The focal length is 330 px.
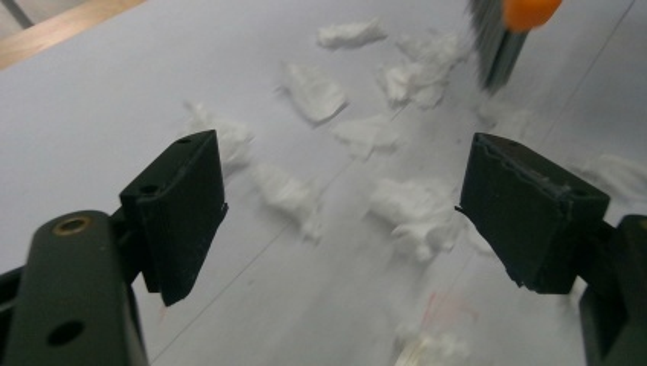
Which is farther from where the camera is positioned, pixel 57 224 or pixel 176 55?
pixel 176 55

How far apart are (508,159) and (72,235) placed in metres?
0.099

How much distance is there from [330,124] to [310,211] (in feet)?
0.232

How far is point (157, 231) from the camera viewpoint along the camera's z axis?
7.4cm

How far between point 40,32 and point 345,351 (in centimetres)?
44.1

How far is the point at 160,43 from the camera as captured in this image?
29.8 cm

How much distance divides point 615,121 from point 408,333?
0.700 feet

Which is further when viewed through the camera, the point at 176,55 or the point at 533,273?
the point at 176,55

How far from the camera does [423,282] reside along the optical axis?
0.567 feet

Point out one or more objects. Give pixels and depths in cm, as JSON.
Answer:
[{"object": "paper scraps", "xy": [412, 218], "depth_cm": 17.9}]

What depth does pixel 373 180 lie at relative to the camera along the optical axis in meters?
0.209

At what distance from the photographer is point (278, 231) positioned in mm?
193

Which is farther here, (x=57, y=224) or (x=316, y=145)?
(x=316, y=145)

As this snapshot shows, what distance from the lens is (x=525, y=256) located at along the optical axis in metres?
0.075

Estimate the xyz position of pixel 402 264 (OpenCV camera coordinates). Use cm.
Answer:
(4.4, 4.5, 17.9)

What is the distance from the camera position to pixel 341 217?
19.6 centimetres

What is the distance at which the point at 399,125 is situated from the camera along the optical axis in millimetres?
233

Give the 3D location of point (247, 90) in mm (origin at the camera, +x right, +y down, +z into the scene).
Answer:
(-58, -72, 259)
